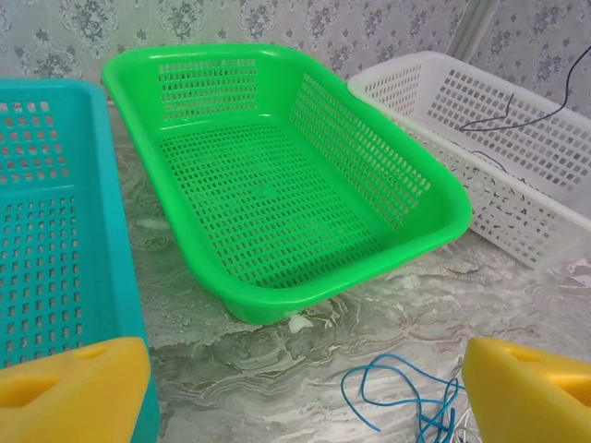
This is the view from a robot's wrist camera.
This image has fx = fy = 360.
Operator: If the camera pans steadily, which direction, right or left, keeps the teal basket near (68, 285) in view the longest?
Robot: left
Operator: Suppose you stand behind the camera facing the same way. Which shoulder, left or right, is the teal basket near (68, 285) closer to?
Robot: left
